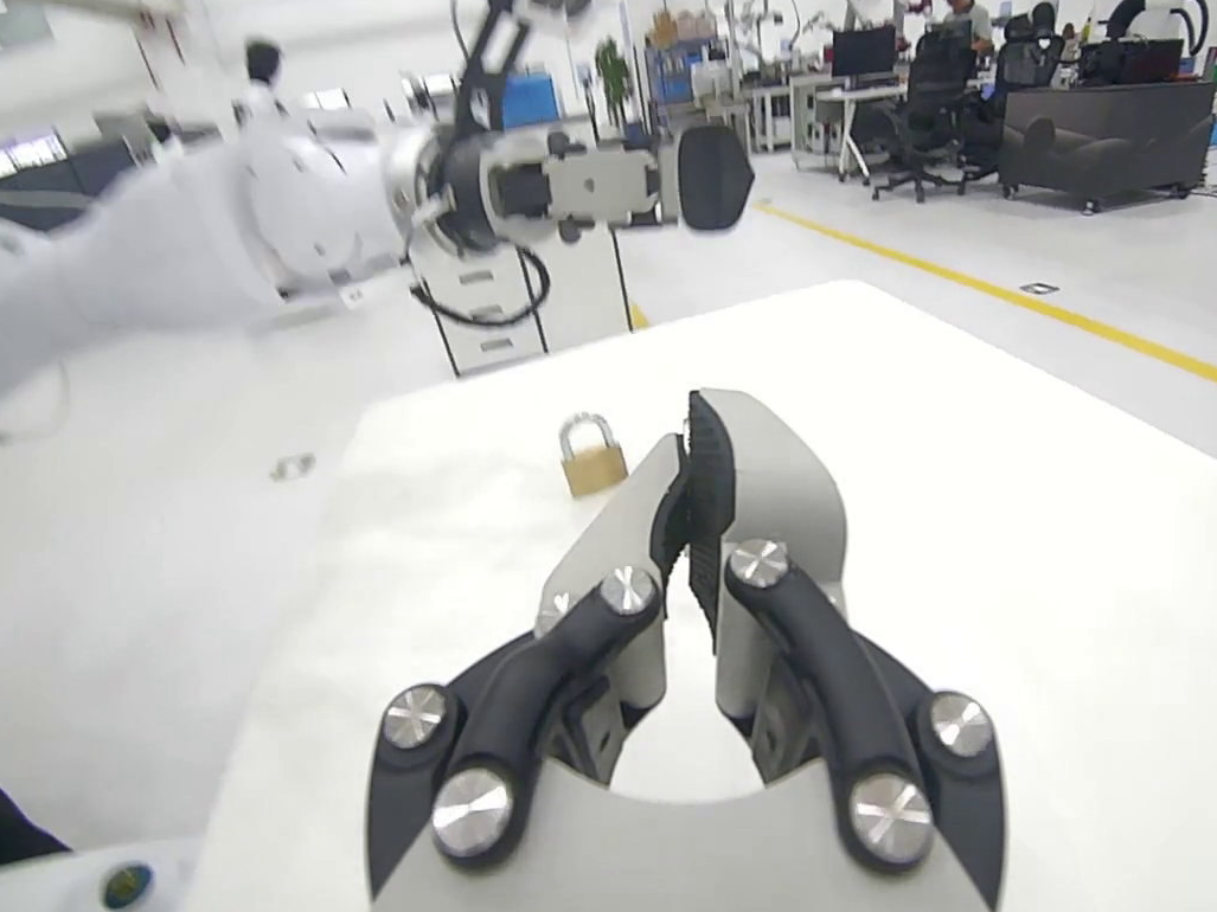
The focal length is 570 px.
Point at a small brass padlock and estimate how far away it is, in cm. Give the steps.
Location: (590, 455)
Edge pixels: (561, 462), (619, 443)
Size in the image = sqrt((619 - 561)^2 + (462 - 443)^2) = 61 px
Actual size ≈ 4.5 cm
Depth = focal length * actual size / size in the image = 570 * 4.5 / 61 = 42.0 cm
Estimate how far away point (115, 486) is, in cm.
216.3
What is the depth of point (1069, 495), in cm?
34.1
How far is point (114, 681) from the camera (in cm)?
129.6
